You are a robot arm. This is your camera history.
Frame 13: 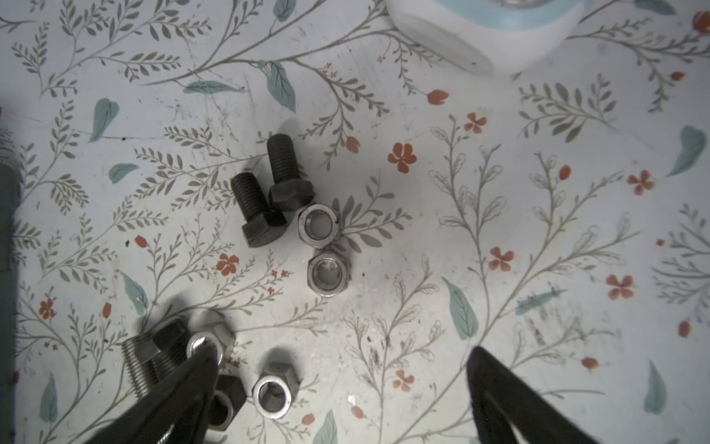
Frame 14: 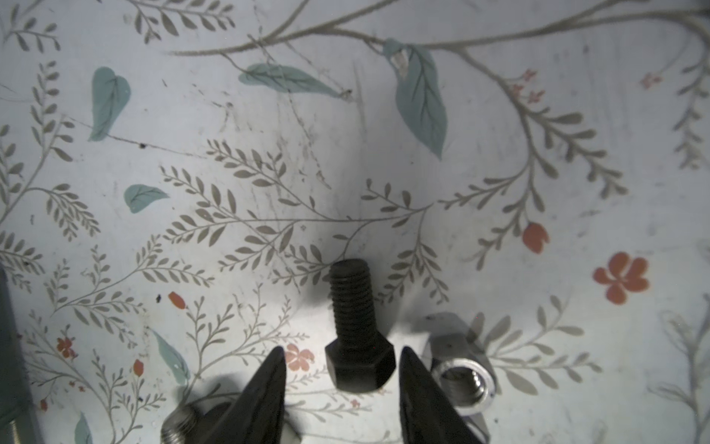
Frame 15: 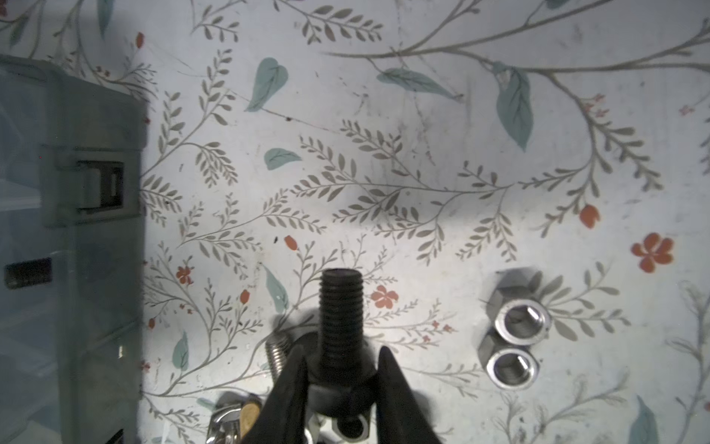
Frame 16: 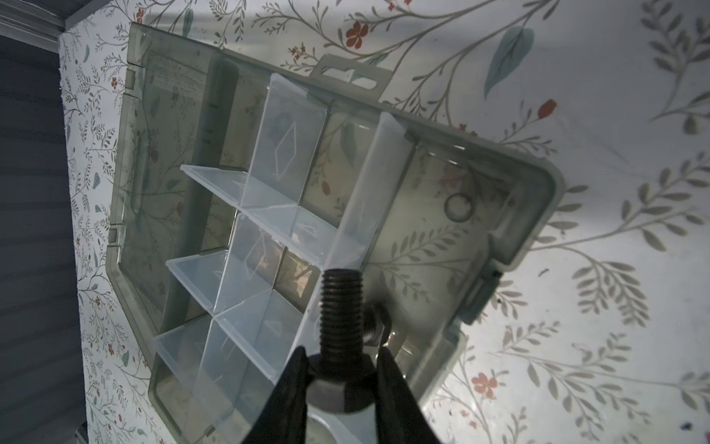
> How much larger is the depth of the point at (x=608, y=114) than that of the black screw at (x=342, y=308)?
The point at (x=608, y=114) is 3.2 cm farther back.
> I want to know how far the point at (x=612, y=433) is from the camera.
That's 12.8 cm.
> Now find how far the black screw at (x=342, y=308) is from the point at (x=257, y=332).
Straight line: 10.7 cm.
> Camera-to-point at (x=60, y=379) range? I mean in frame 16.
The depth is 48.1 cm.
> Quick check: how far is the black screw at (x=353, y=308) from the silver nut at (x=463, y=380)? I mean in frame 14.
Close to 5.1 cm.
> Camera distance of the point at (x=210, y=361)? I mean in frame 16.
That's 18.2 cm.
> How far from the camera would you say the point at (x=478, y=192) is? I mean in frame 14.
It's roughly 9.1 cm from the lens.
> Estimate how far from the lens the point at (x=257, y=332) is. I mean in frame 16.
Its depth is about 16.5 cm.
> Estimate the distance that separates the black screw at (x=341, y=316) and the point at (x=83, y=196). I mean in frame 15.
The distance is about 15.3 cm.
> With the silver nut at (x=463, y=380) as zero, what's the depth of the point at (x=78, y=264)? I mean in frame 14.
by 2.3 cm
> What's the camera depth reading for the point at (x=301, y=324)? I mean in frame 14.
Estimated at 11.2 cm.
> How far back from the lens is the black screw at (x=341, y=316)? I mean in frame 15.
8.0 cm, roughly.
